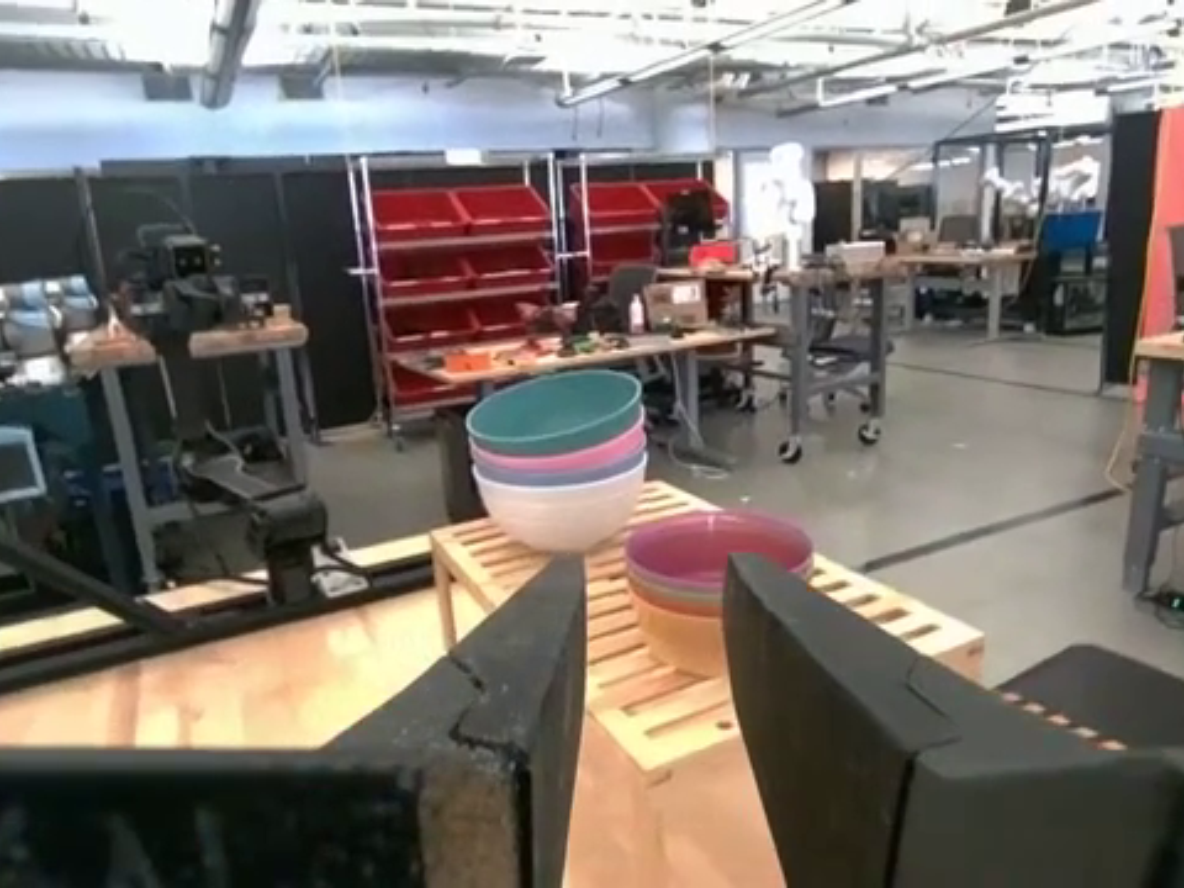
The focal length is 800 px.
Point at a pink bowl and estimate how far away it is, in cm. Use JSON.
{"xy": [627, 442], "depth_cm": 63.4}
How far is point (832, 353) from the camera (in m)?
4.705
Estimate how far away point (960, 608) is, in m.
2.536
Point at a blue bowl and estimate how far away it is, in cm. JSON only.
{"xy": [506, 477], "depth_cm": 61.4}
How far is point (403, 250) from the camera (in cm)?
456.2
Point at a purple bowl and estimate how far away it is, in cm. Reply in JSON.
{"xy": [682, 546], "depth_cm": 53.7}
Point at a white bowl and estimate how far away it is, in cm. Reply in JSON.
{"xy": [556, 519], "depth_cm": 61.7}
